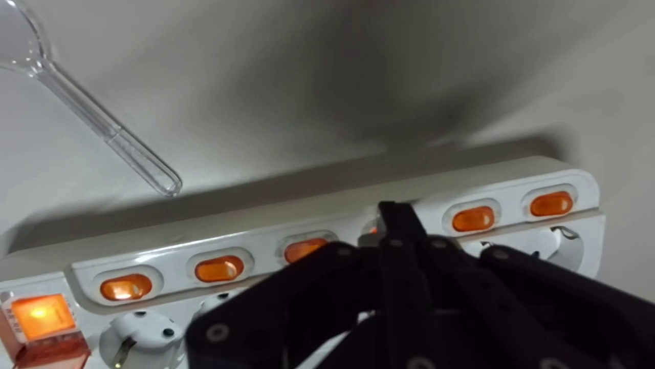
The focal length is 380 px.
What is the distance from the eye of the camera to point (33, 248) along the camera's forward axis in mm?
189

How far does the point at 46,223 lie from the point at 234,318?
15.8 cm

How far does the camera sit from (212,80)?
0.181 m

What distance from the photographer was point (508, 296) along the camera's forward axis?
0.306ft

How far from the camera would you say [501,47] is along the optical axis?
0.650 ft

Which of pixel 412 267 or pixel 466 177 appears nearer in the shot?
pixel 412 267

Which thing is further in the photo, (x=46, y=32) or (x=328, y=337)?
(x=46, y=32)

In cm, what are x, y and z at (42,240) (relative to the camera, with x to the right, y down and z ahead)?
(-14.8, 2.8, 19.4)

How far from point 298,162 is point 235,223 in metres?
0.046

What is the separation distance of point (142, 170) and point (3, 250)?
8.3 cm

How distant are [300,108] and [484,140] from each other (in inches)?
4.20

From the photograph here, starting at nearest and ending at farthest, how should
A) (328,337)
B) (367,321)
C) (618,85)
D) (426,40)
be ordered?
1. (367,321)
2. (328,337)
3. (426,40)
4. (618,85)

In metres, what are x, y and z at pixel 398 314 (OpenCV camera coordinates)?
(0.016, 0.029, 0.085)

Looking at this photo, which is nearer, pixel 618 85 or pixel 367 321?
pixel 367 321

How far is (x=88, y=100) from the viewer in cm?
17.5

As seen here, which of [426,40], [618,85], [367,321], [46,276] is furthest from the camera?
[618,85]

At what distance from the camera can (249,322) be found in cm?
8.8

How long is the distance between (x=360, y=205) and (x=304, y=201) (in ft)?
0.106

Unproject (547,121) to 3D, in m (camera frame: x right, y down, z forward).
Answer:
(0.125, -0.037, 0.216)

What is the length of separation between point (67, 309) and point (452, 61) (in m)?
0.221

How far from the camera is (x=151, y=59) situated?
174 mm

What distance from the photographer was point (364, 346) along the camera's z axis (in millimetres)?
84

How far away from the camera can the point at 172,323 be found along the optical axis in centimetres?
20.1
